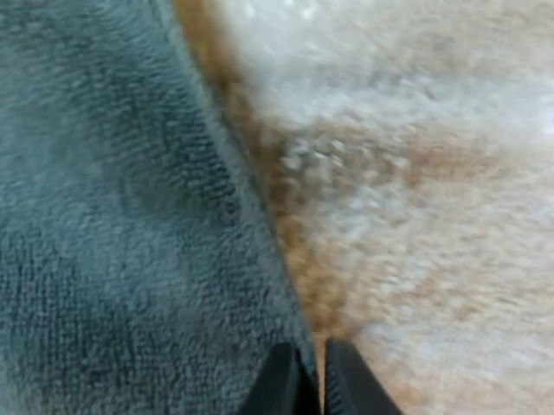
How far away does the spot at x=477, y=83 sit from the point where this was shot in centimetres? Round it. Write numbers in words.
fourteen centimetres
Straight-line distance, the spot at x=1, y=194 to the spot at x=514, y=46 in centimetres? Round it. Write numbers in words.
fourteen centimetres
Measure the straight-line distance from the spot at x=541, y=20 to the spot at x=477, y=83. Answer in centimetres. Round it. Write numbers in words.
two centimetres
